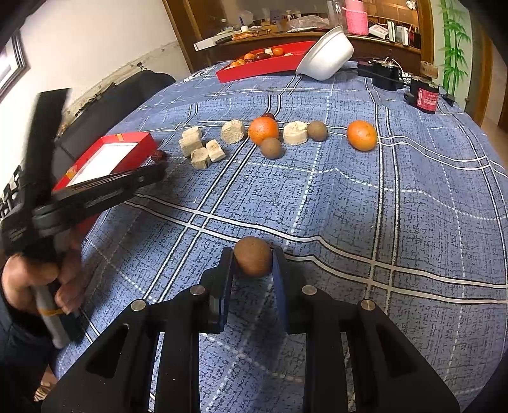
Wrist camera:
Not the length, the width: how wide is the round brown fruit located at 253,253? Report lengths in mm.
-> 21 millimetres
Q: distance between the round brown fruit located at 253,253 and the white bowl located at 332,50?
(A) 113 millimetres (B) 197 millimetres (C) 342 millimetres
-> (C) 342 millimetres
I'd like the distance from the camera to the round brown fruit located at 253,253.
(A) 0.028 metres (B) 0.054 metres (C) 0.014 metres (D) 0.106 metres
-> (D) 0.106 metres
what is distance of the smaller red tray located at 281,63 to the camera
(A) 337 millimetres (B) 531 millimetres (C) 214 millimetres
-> (A) 337 millimetres
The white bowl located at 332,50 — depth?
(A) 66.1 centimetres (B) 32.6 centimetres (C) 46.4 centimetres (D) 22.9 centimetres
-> (D) 22.9 centimetres
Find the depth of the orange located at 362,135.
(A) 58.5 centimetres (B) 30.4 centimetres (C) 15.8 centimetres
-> (C) 15.8 centimetres
